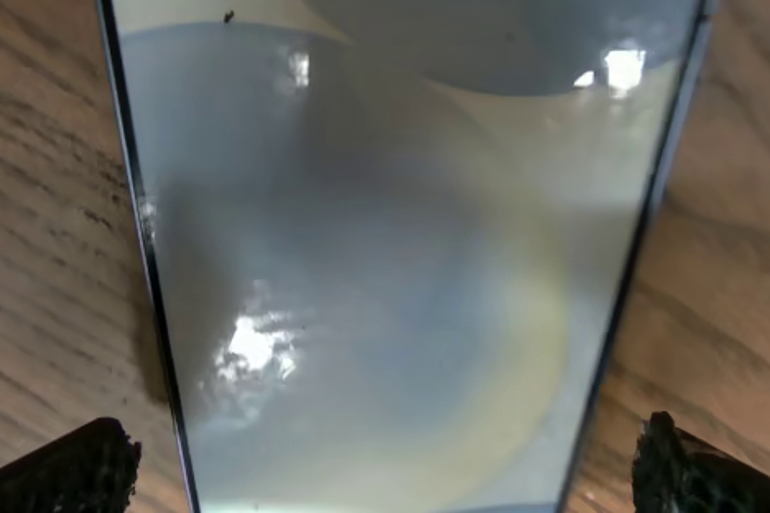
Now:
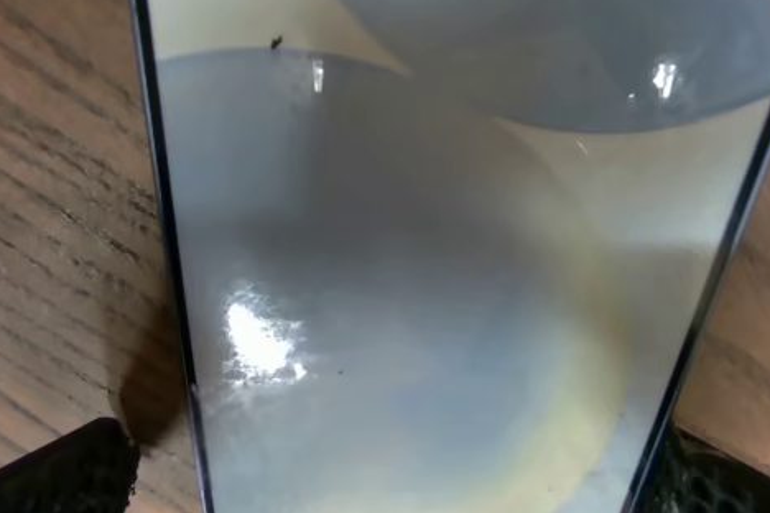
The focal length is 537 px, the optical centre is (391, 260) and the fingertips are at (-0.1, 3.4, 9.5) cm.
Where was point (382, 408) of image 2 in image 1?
[345, 361]
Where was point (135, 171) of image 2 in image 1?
[105, 143]
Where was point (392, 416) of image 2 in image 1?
[354, 369]
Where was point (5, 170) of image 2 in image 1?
out of view
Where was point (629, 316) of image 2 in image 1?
[565, 273]
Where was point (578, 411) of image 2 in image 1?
[526, 361]
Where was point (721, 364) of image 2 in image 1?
[660, 315]
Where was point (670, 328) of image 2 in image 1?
[601, 282]
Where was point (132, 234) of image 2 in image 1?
[105, 204]
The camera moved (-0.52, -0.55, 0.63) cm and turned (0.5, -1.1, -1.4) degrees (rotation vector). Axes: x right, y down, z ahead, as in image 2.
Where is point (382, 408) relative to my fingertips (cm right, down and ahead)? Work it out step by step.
In image 1: (345, 361)
Lens distortion: small
Corrected for the turn = (345, 361) rotated by (-0.5, 1.1, 1.4) degrees = (353, 365)
Disparity in y = 365 − 408 = -43 px
Pixels from centre = 365 − 260 = 105 px
Depth = (focal length × move down − pixels from centre × move ahead) / disparity = (537 × (-0.55) − 105 × 0.63) / (-43) = (-295.35 − 66.15) / (-43) = -361.5 / (-43) = 8.4 cm
Right of the camera = (x − centre x) × depth / focal length = (382 − 391) × 8.4 / 537 = -0.1 cm
Down from the camera = (y − centre y) × depth / focal length = (408 − 260) × 8.4 / 537 = 2.3 cm
From the fingertips = (right, down, depth) − fingertips = (-0.1, 2.3, 8.4) − (-0.1, 3.4, 9.5) = (0.0, -1.1, -1.1) cm
Between the fingers? maybe
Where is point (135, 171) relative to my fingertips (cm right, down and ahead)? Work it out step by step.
In image 1: (105, 143)
Lens distortion: small
Corrected for the turn = (105, 143) rotated by (-0.5, 1.1, 1.4) degrees = (121, 142)
Disparity in y = 142 − 171 = -29 px
Pixels from centre = 142 − 260 = -118 px
Depth = (focal length × move down − pixels from centre × move ahead) / disparity = (537 × (-0.55) − (-118) × 0.63) / (-29) = (-295.35 − (-74.34)) / (-29) = -221.01 / (-29) = 7.6 cm
Right of the camera = (x − centre x) × depth / focal length = (135 − 391) × 7.6 / 537 = -3.6 cm
Down from the camera = (y − centre y) × depth / focal length = (171 − 260) × 7.6 / 537 = -1.3 cm
From the fingertips = (right, down, depth) − fingertips = (-3.6, -1.3, 7.6) − (-0.1, 3.4, 9.5) = (-3.5, -4.7, -1.9) cm
Between the fingers? no
